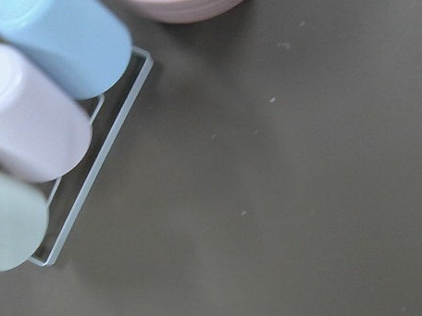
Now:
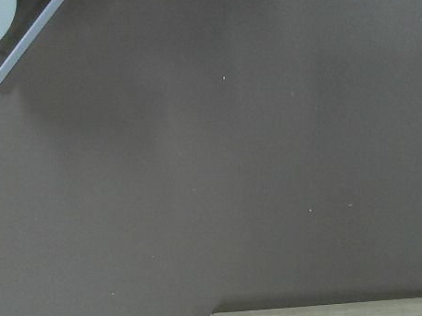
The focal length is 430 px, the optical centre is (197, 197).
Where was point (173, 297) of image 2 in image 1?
out of view
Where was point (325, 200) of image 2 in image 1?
out of view
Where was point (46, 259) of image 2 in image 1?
out of view
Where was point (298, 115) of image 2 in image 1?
[253, 281]
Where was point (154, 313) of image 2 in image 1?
out of view
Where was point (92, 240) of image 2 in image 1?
out of view
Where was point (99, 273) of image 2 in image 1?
out of view
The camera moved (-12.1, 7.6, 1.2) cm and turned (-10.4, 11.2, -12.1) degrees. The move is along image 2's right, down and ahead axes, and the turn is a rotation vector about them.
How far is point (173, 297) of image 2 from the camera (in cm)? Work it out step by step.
Same point in image 1: out of view, so can't triangulate
Estimated depth ≈ 36.5 cm
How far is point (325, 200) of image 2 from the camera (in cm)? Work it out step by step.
Same point in image 1: out of view, so can't triangulate
Estimated depth ≈ 37.3 cm
